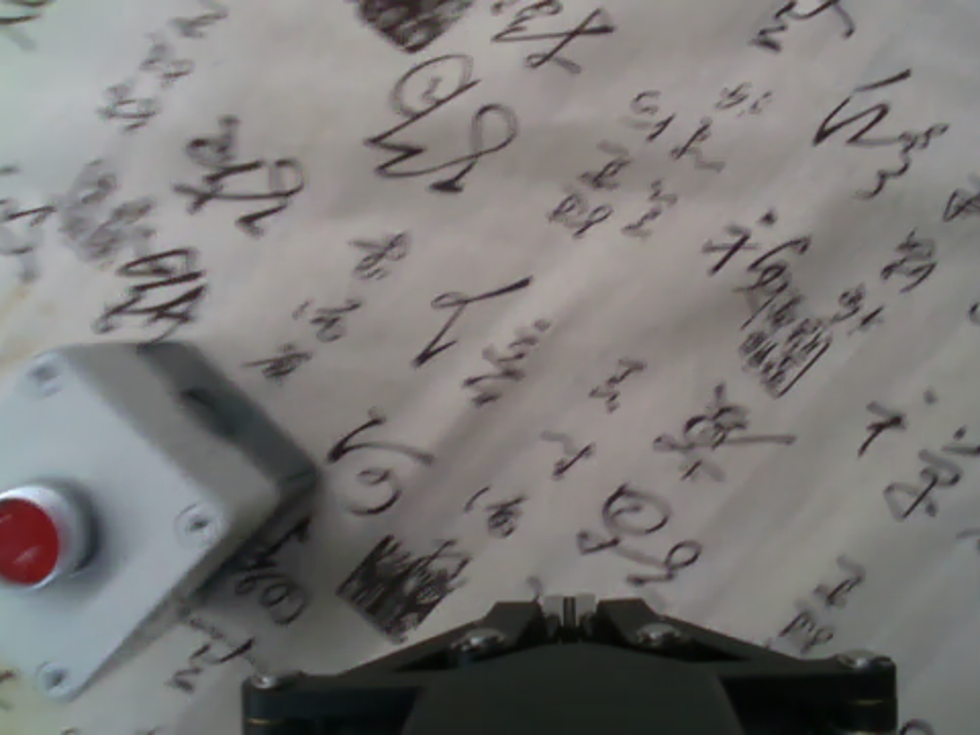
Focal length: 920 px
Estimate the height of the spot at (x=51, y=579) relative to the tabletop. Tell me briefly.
Measured up from the tabletop, the spot at (x=51, y=579) is at 9.3 centimetres.
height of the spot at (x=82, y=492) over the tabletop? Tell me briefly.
Relative to the tabletop, the height of the spot at (x=82, y=492) is 8.1 centimetres.
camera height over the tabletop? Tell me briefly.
The lens's height over the tabletop is 32.9 centimetres.
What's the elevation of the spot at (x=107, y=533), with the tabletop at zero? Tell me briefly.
The spot at (x=107, y=533) is 8.1 centimetres above the tabletop.
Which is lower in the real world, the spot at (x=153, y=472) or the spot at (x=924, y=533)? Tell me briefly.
The one that's lower is the spot at (x=924, y=533).
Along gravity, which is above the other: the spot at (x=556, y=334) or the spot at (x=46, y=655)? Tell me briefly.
The one that's higher is the spot at (x=46, y=655).
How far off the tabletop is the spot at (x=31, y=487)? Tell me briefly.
Relative to the tabletop, the height of the spot at (x=31, y=487) is 9.0 centimetres.
